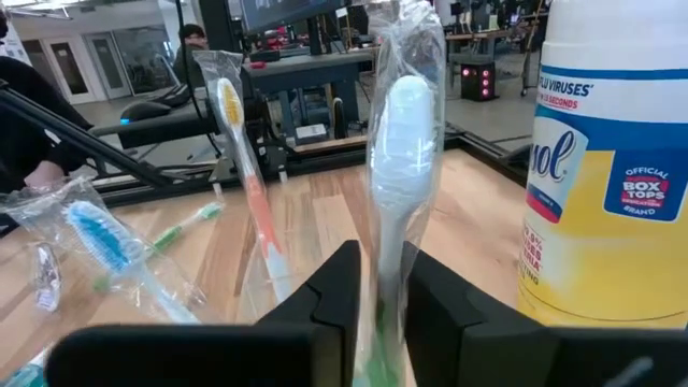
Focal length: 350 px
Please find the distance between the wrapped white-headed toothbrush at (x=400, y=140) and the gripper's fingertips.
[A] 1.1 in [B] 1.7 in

[B]

